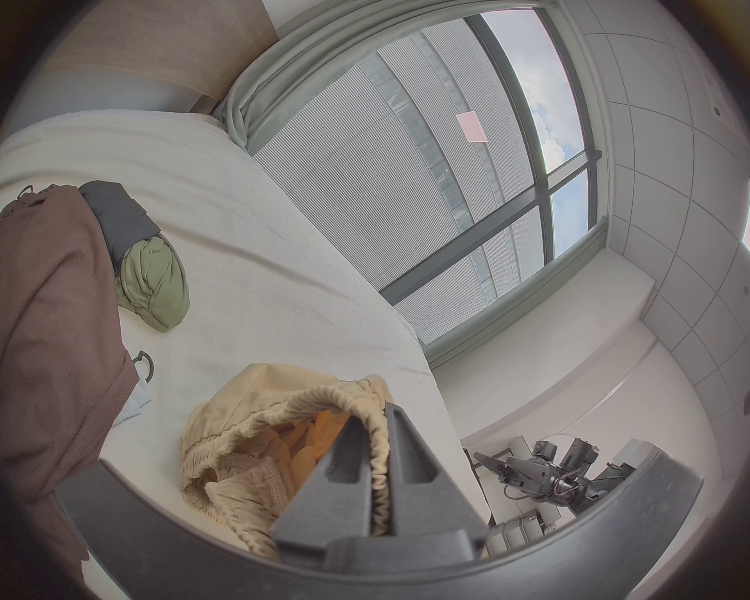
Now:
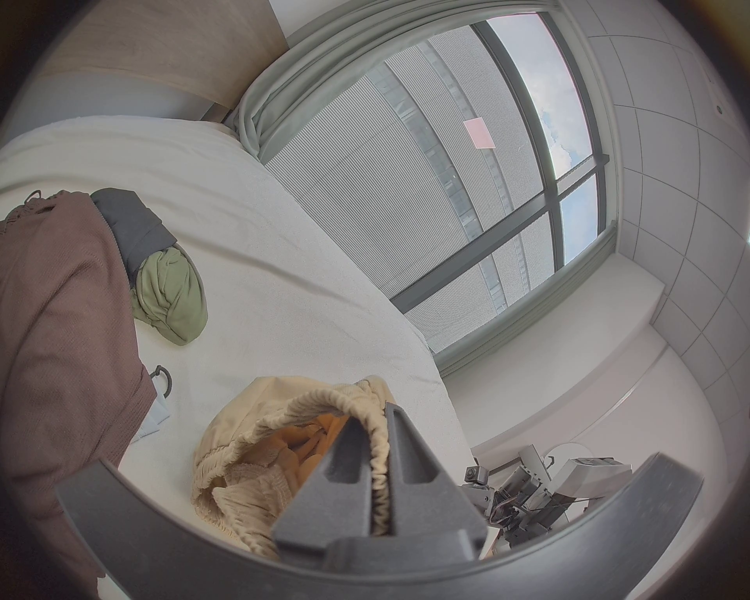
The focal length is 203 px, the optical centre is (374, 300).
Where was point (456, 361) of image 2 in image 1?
[445, 352]
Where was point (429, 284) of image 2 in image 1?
[418, 276]
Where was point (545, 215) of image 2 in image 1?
[535, 208]
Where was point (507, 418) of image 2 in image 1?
[496, 409]
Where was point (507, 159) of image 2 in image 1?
[497, 153]
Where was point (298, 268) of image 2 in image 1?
[283, 258]
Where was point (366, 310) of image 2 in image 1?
[353, 301]
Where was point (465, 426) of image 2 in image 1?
[455, 417]
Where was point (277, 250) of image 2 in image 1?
[262, 240]
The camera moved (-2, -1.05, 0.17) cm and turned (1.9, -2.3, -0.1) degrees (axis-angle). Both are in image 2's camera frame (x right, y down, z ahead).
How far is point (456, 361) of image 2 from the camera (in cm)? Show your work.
In image 1: (445, 352)
Lens distortion: small
With the camera's turn undone = (445, 352) rotated by (-1.9, 2.3, 0.1) degrees = (455, 360)
Shift in x = 455 − 456 = -1 px, too small to triangulate
Depth ≈ 187.4 cm
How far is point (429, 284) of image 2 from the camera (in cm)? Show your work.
In image 1: (418, 276)
Lens distortion: small
With the camera's turn undone = (418, 276) rotated by (-1.9, 2.3, 0.1) degrees = (426, 283)
Shift in x = 426 − 429 = -3 px, too small to triangulate
Depth ≈ 149.0 cm
